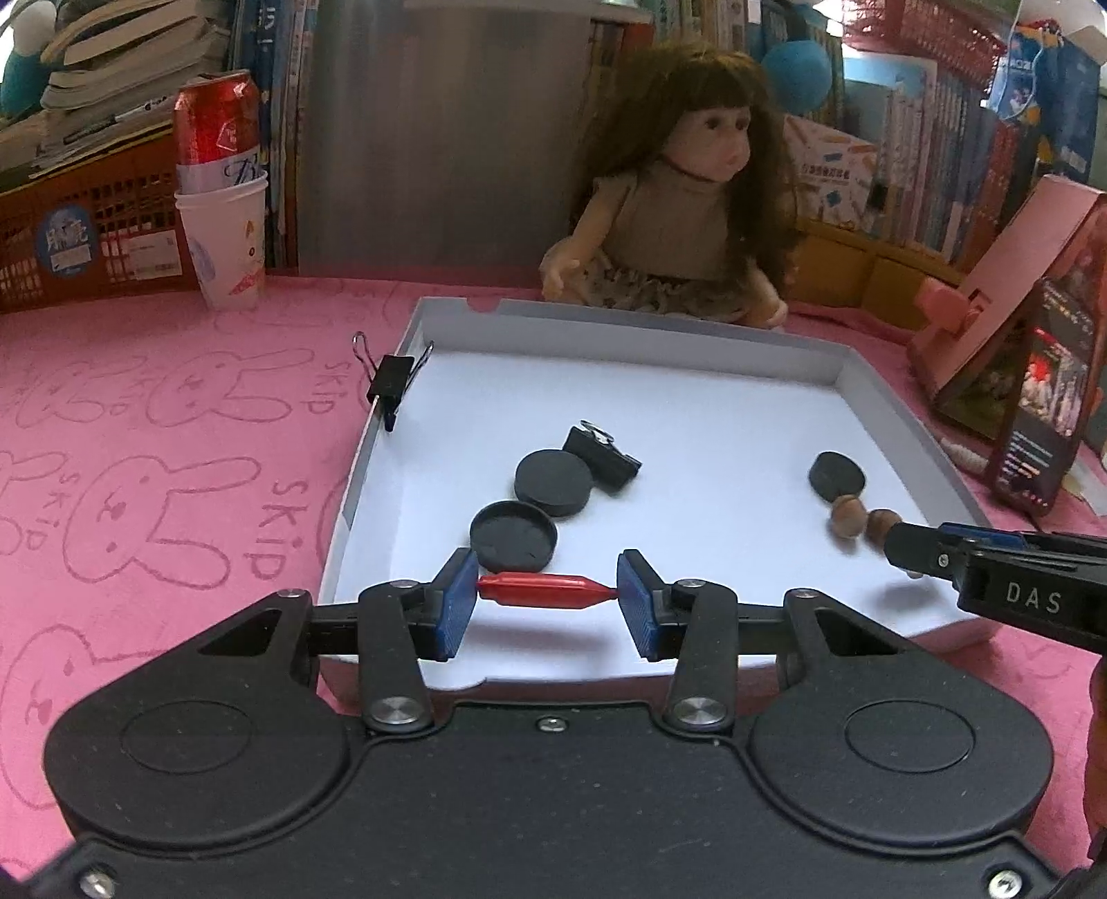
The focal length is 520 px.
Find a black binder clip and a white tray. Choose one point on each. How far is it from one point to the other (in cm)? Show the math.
Black binder clip: pixel (601, 453), depth ≈ 23.5 cm
White tray: pixel (692, 325), depth ≈ 31.8 cm
Gap across the image ≈ 10.3 cm
Depth gap = 31.8 - 23.5 = 8.3 cm
Distance = √(gap across the image² + depth gap²) = √(10.3² + 8.3²) = 13.2 cm
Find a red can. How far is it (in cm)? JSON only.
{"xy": [217, 124], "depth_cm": 24.7}
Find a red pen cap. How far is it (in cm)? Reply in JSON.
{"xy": [546, 589], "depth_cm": 13.9}
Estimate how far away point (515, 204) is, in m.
0.400
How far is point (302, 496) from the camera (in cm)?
20.8
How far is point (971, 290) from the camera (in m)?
0.336
